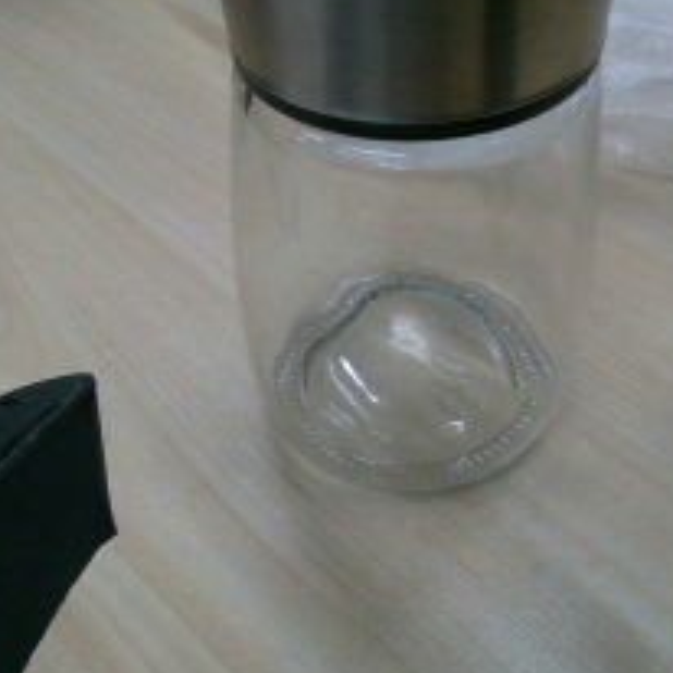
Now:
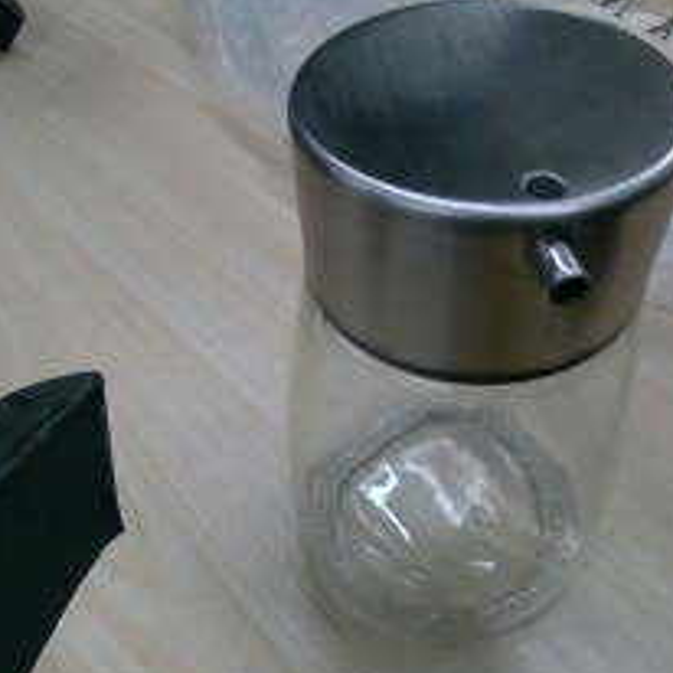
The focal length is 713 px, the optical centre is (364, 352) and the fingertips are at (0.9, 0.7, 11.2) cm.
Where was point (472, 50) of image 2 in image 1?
out of view
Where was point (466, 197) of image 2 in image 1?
out of view
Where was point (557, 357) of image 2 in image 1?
[503, 98]
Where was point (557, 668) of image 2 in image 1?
[530, 518]
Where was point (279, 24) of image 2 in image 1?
out of view
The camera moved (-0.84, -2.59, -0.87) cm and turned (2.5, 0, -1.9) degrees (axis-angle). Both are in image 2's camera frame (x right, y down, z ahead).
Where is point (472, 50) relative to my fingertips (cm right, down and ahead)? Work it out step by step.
In image 1: out of view, so can't triangulate
Estimated depth ≈ 9.5 cm
Right of the camera = (x − centre x) × depth / focal length = (472 − 364) × 9.5 / 713 = 1.4 cm
Down from the camera = (y − centre y) × depth / focal length = (50 − 352) × 9.5 / 713 = -4.0 cm
From the fingertips = (right, down, depth) − fingertips = (1.4, -4.0, 9.5) − (0.9, 0.7, 11.2) = (0.5, -4.7, -1.7) cm
If I closed now, would that point be between the fingertips? no
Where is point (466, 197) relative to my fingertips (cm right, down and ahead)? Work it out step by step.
In image 1: out of view, so can't triangulate
Estimated depth ≈ 7.7 cm
Right of the camera = (x − centre x) × depth / focal length = (466 − 364) × 7.7 / 713 = 1.1 cm
Down from the camera = (y − centre y) × depth / focal length = (197 − 352) × 7.7 / 713 = -1.7 cm
From the fingertips = (right, down, depth) − fingertips = (1.1, -1.7, 7.7) − (0.9, 0.7, 11.2) = (0.2, -2.4, -3.5) cm
If I closed now, would that point be between the fingertips? no
